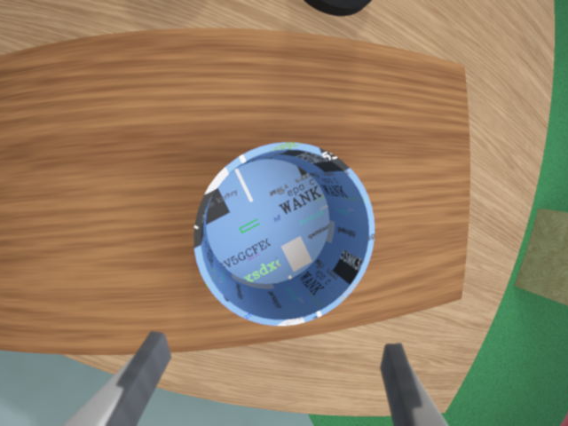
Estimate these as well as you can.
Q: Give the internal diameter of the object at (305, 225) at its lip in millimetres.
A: 117
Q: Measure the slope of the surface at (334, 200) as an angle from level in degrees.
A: 87
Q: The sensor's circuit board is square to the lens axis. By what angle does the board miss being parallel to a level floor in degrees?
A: 16
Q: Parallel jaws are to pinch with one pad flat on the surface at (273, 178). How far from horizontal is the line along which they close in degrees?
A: 90
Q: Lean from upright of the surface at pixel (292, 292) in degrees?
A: 3
